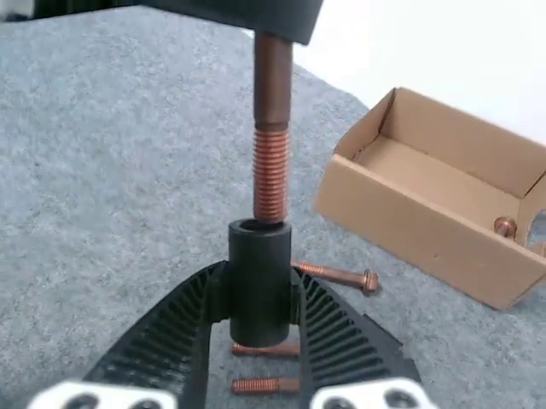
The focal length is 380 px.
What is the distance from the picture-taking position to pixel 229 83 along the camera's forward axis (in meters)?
0.517

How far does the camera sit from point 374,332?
0.295 feet

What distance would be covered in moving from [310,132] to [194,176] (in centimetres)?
16.5

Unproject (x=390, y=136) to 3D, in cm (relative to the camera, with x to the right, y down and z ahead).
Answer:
(13.8, -8.6, 48.7)

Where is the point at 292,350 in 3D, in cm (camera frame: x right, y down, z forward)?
(0.7, 10.0, 26.3)

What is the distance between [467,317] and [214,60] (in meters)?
0.458

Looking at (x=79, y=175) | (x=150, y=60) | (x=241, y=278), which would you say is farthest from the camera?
(x=150, y=60)

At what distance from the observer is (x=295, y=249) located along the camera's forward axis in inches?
13.28

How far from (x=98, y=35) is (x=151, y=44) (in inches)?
2.96

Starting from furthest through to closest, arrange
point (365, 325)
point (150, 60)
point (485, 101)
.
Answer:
point (150, 60)
point (485, 101)
point (365, 325)

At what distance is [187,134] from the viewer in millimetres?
424

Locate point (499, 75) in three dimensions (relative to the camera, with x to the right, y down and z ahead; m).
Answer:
(0.236, -0.140, 0.418)

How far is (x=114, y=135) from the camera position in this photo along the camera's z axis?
1.319ft

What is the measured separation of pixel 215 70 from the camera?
0.536 meters

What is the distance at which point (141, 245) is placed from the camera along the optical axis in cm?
31.2

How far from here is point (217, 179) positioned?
1.253 feet

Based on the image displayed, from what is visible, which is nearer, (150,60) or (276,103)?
(276,103)

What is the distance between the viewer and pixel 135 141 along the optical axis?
40.1cm

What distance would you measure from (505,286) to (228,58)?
0.462m

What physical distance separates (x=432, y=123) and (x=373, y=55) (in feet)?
0.428

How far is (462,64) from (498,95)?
5.3 cm

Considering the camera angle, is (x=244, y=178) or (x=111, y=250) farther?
(x=244, y=178)

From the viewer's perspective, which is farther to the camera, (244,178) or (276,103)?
(244,178)
